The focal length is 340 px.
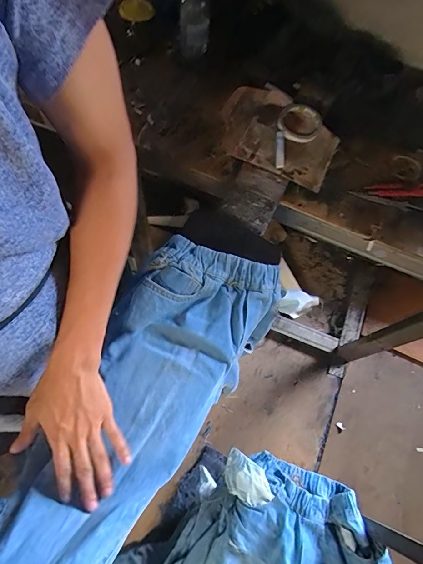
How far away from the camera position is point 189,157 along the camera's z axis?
29.52 inches

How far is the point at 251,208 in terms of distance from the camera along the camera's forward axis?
0.62m

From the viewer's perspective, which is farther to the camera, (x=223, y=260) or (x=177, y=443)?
(x=223, y=260)

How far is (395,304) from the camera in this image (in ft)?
4.44

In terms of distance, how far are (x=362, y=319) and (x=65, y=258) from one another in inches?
50.44

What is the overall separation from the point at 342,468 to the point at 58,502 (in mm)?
1200

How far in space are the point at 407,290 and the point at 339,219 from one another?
2.821 feet

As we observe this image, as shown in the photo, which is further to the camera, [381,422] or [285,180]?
[381,422]

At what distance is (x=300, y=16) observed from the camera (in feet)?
2.43

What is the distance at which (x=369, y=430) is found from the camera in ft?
4.44

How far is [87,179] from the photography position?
37.2cm

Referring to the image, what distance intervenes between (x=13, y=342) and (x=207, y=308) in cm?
27.0

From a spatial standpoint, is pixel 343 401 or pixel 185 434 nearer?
pixel 185 434

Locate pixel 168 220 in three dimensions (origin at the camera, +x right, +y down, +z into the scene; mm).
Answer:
(-178, -257, 1446)

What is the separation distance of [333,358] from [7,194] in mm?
1327

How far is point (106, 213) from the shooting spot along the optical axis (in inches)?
15.06

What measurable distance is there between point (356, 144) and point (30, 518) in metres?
0.87

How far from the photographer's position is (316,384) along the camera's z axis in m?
1.37

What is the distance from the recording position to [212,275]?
0.55 m

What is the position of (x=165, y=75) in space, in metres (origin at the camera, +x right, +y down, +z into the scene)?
(-0.118, -0.534, 0.893)

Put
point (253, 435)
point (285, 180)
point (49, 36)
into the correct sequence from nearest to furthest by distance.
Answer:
1. point (49, 36)
2. point (285, 180)
3. point (253, 435)

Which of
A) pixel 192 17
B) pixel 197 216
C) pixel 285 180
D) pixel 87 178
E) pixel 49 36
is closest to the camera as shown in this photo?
pixel 49 36

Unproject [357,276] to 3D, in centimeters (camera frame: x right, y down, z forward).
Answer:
(61.4, -2.4, 145.3)
